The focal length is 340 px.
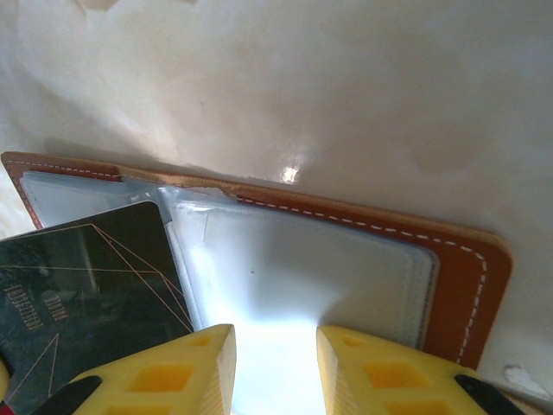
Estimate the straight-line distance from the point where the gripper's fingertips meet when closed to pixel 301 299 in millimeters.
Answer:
15

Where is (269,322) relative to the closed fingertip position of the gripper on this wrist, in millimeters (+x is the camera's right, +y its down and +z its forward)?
(-3, -3, 5)

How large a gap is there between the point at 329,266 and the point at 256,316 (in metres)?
0.034

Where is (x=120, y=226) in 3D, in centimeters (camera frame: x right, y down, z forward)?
(-4.3, 0.4, 9.3)

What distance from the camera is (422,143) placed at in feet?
0.193

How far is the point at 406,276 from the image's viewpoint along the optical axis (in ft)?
0.231

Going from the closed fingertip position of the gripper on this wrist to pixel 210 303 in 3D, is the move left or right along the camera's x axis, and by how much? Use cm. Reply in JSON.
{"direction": "left", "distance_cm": 2.2}

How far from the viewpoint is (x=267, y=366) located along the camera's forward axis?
0.362 feet

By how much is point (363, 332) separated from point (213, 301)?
47 millimetres

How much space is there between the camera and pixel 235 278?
0.316ft

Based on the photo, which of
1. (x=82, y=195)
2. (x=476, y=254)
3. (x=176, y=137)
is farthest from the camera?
(x=82, y=195)

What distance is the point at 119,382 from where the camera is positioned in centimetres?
6.2

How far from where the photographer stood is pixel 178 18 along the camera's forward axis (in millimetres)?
70

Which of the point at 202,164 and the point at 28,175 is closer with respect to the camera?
the point at 202,164

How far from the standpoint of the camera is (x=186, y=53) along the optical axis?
73mm

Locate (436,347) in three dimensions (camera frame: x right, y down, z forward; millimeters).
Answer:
(36, 30, 75)

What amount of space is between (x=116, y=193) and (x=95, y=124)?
0.021 meters

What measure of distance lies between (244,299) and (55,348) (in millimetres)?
53

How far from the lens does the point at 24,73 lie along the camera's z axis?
0.106m

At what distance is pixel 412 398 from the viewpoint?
0.187 ft

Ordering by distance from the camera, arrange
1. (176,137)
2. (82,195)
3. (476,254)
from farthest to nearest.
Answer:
(82,195), (176,137), (476,254)

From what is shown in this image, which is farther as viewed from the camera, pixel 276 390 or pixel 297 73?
pixel 276 390

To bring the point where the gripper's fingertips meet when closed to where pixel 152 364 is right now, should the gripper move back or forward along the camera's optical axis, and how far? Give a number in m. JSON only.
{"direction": "back", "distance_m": 0.024}

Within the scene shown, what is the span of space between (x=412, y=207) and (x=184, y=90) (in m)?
0.056

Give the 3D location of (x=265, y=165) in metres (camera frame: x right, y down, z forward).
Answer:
(-0.002, -0.010, 0.078)

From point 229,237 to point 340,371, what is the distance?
42 millimetres

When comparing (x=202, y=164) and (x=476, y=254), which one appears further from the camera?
(x=202, y=164)
